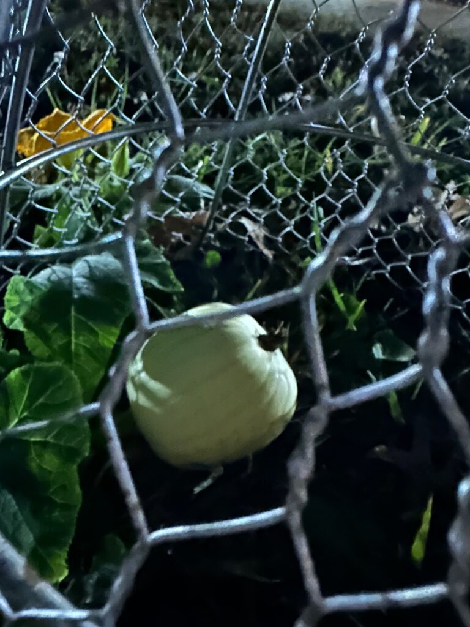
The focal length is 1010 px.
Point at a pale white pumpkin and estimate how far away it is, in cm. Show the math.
Pixel: (210, 390)
Edge pixels: (129, 400), (294, 379)
Size in pixels = √((294 - 129)² + (400 - 379)²) = 166 px
Real size ≈ 13.1 cm
Distance = focal length × real size / size in pixels = 1010 × 13.1 / 166 = 79.7 cm
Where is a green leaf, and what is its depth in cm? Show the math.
Pixel: (71, 314)
Edge pixels: (51, 266), (99, 382)
Size in pixels = √((99 - 51)² + (382 - 266)²) = 126 px
Real size ≈ 10.2 cm
Distance = focal length × real size / size in pixels = 1010 × 10.2 / 126 = 81.8 cm
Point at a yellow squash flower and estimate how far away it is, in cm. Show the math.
Pixel: (61, 130)
Edge pixels: (16, 144), (115, 116)
Size in pixels = √((115 - 16)² + (144 - 116)²) = 103 px
Real size ≈ 10.8 cm
Distance = focal length × real size / size in pixels = 1010 × 10.8 / 103 = 105.9 cm
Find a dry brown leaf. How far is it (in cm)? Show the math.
Pixel: (178, 228)
Edge pixels: (152, 237), (207, 218)
Size in pixels = √((207 - 152)² + (237 - 218)²) = 58 px
Real size ≈ 6.2 cm
Distance = focal length × real size / size in pixels = 1010 × 6.2 / 58 = 108.0 cm
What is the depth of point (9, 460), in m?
0.738
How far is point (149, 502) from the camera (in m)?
0.831
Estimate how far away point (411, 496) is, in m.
0.864
